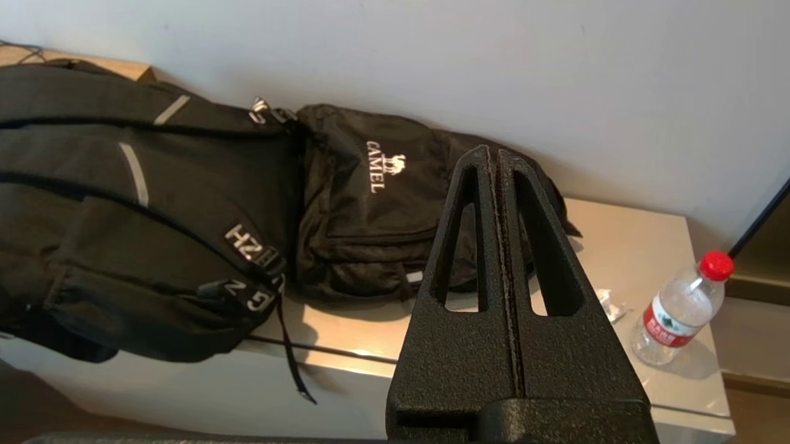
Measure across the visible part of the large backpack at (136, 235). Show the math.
Actual size ≈ 30.9 cm
Edge pixels: (136, 84), (136, 353)
Size in the image = 353 - 84 = 269 px
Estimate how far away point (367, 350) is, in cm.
61.6
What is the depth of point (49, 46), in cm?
75.9
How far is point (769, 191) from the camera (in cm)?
77.3
